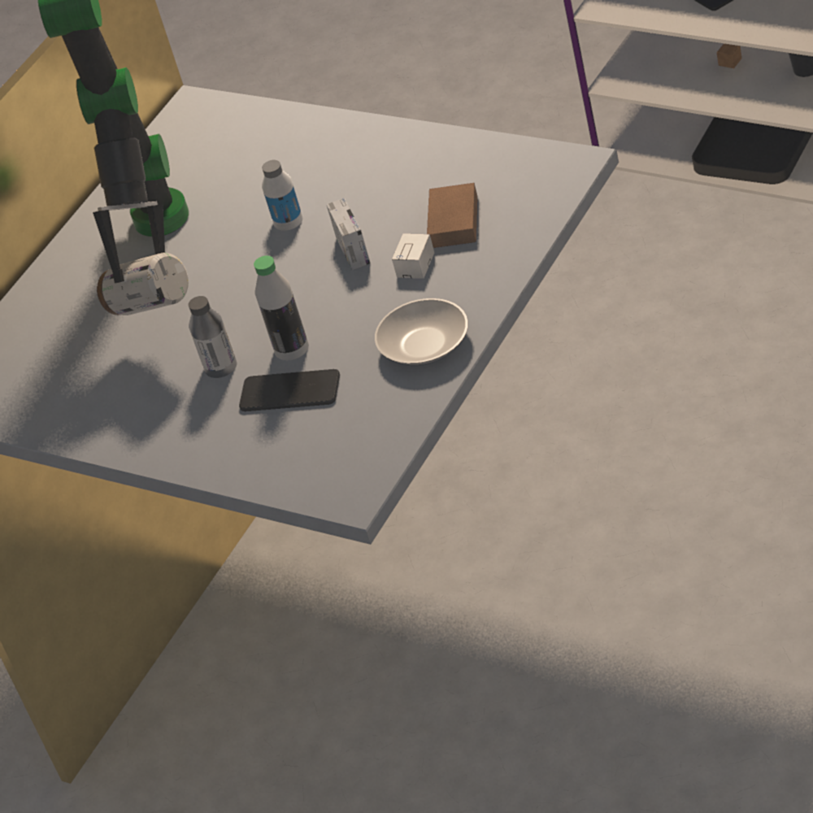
1. Work out how much farther the spot at pixel (458,704) lies from the camera than the phone seen at (289,390) does.
A: 2.3 feet B: 3.4 feet
A
2. Find the depth of the spot at pixel (788,209).
A: 8.9 feet B: 30.5 feet C: 56.2 feet D: 16.5 feet
D
3. Can you tell how far the box seen at (413,256) is from the camera?
A: 5.9 feet B: 24.6 feet C: 2.9 feet D: 12.0 feet
D
4. From the camera, how far is the jar seen at (144,285)?
A: 4.5 feet B: 7.2 feet C: 18.7 feet D: 11.6 feet
D
5. Where along the depth axis is the spot at pixel (92,108), counting from the camera?
A: 11.7 feet B: 18.0 feet
A
6. Estimate, in the real 3D scene, the distance from the jar seen at (144,285) to the spot at pixel (439,310).
A: 1.4 feet B: 3.1 feet C: 0.7 feet D: 0.3 feet
A
7. Find the distance between the spot at pixel (472,226) and the camera.
A: 17.7 feet B: 37.7 feet C: 25.8 feet D: 12.1 feet
D
